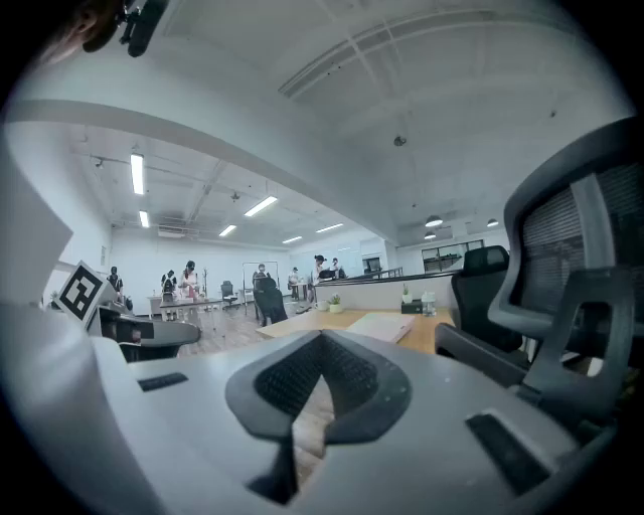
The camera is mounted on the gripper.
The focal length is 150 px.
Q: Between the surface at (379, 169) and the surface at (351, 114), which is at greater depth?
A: the surface at (379, 169)
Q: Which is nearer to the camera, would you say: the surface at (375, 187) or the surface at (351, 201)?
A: the surface at (351, 201)
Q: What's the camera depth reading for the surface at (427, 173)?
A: 3.43 meters
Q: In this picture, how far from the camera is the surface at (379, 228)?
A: 3.90 meters
